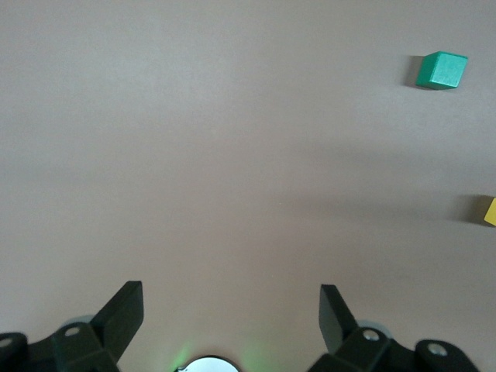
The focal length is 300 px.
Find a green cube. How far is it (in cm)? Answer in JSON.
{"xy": [442, 70], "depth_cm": 48.7}
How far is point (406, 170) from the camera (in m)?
0.58
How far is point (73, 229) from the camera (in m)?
0.65
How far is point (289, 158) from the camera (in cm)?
58.5
